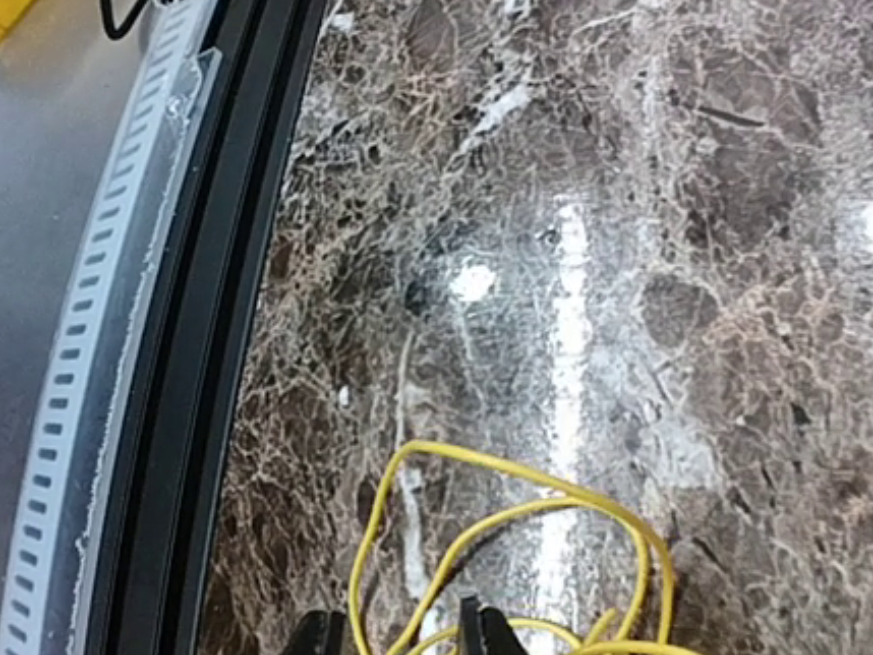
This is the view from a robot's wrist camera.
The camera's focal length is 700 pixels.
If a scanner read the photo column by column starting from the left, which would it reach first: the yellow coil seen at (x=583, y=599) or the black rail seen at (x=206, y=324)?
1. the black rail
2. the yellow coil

1. the black rail

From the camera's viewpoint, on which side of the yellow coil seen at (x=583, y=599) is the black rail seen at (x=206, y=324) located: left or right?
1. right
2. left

2. left

